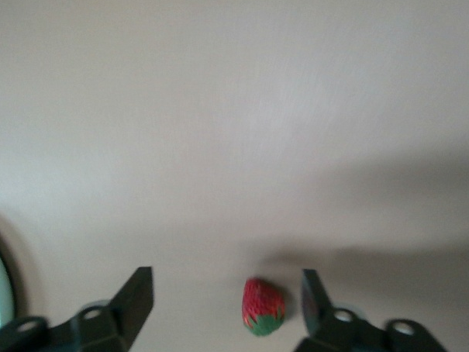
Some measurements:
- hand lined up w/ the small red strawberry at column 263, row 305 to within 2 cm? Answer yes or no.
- No.
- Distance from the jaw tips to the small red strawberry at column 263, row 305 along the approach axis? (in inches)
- About 1.5 in, forward only.
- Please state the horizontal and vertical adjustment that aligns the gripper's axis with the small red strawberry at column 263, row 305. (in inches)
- Shift 0.8 in right and 1.6 in down.
